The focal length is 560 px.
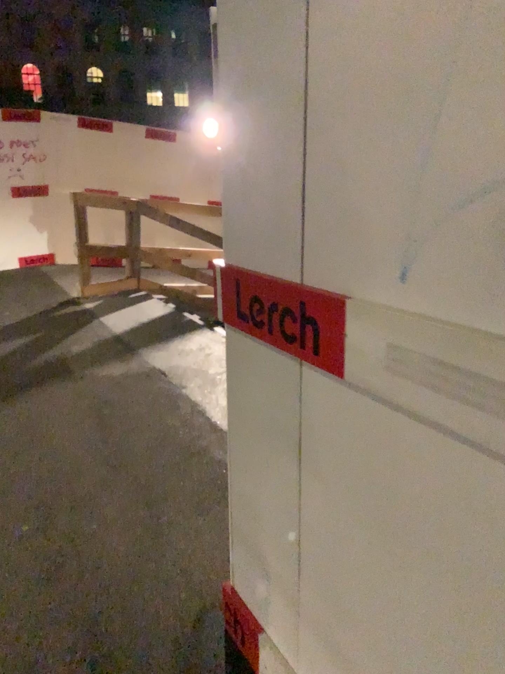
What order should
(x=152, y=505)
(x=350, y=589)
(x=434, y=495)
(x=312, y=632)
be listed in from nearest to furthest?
(x=434, y=495)
(x=350, y=589)
(x=312, y=632)
(x=152, y=505)

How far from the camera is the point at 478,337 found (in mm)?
725

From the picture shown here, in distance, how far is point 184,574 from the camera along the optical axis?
6.35 feet

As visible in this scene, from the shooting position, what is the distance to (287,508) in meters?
1.30

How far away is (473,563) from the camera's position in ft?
2.66

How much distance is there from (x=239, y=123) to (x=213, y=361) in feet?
9.41

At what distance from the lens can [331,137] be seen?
96 cm

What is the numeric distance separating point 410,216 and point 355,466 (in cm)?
46

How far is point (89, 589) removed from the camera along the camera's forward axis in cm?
188

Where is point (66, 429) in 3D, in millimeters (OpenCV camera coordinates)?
(-996, 534, 3025)

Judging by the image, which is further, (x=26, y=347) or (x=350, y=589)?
(x=26, y=347)

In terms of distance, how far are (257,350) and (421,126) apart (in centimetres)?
65

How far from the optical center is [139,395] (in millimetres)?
3447

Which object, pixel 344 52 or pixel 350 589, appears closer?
pixel 344 52

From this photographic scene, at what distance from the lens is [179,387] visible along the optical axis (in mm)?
3557

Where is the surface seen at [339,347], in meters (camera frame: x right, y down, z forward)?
(0.16, 0.03, 1.03)

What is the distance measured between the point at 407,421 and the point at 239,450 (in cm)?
72

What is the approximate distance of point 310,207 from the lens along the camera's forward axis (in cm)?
104

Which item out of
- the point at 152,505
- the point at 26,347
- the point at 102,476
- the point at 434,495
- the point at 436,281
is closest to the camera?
the point at 436,281

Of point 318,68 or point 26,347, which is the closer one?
point 318,68

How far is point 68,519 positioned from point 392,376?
6.30 feet

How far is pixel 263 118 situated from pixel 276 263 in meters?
0.29

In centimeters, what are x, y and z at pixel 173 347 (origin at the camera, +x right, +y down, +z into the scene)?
(-59, 14, 430)
